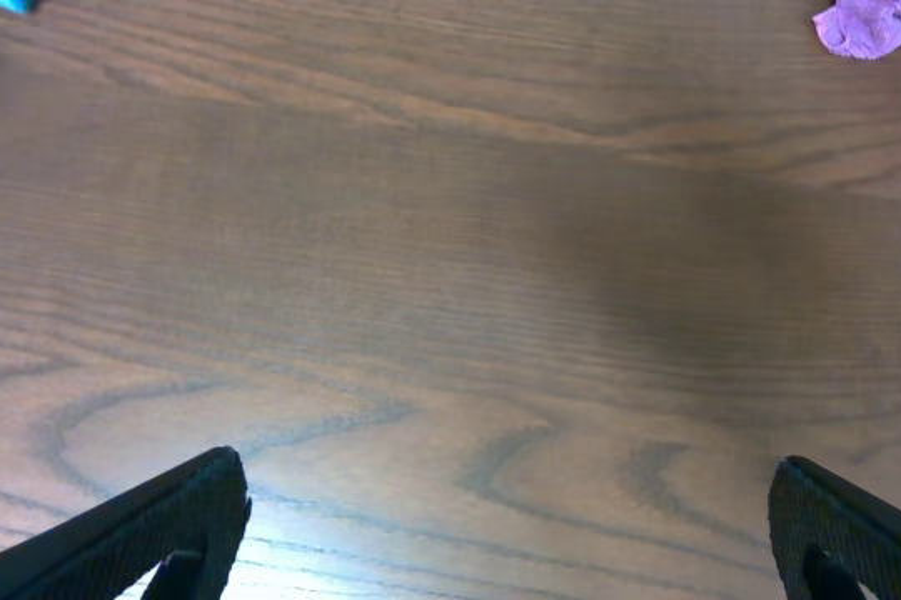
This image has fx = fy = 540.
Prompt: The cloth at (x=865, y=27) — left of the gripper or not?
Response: No

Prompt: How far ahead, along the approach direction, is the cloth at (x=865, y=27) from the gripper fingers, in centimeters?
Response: Approx. 35.4 centimeters.

